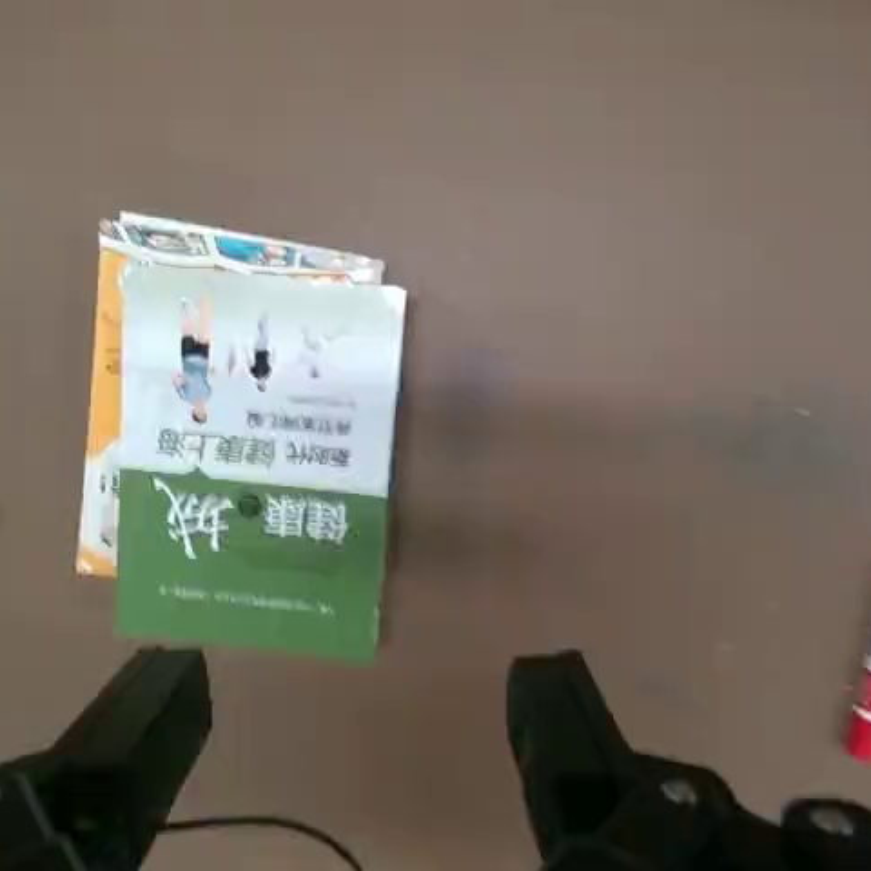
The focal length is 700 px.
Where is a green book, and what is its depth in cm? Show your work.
Pixel: (260, 380)
Edges: (235, 644), (264, 275)
Apparent span = √((264 − 235)² + (644 − 275)²) = 370 px
Actual span ≈ 24.1 cm
Depth = focal length × actual span ÷ apparent span = 700 × 24.1 ÷ 370 = 45.6 cm
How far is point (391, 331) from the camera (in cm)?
43.1
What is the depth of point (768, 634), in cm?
47.7
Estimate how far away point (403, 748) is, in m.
0.507
